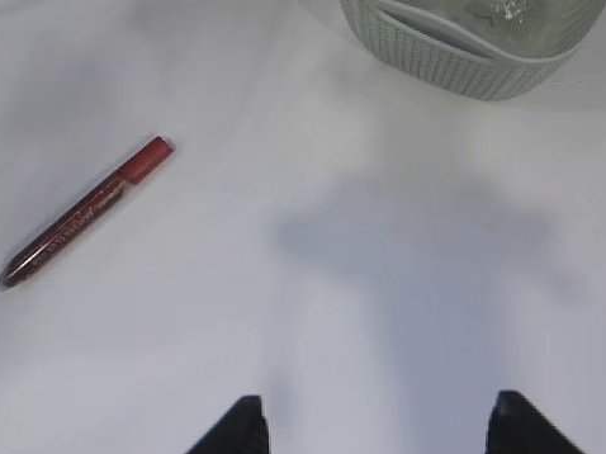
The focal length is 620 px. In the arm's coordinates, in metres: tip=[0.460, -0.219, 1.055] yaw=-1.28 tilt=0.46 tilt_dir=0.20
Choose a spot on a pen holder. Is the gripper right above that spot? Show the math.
Pen holder: at (413, 38)
Where the gripper would land: (348, 334)
Offset right in the image ≈ 0.035 m
Offset up in the image ≈ 0.162 m
Image right, in the arm's axes = (cos(yaw), sin(yaw)) = (cos(-1.28), sin(-1.28)) = (0.287, -0.958)
Image up, in the arm's axes = (-sin(yaw), cos(yaw)) = (0.958, 0.287)
Move = offset right × image right + offset up × image up = 0.035 × (0.287, -0.958) + 0.162 × (0.958, 0.287) = (0.165, 0.013) m
New position = tip + move = (0.460, -0.219) + (0.165, 0.013) = (0.625, -0.206) m
Distance to move = √(0.165² + 0.013²) = 0.166 m
Lined up (within 0.02 m)? 0.166 ≥ 0.02, so no
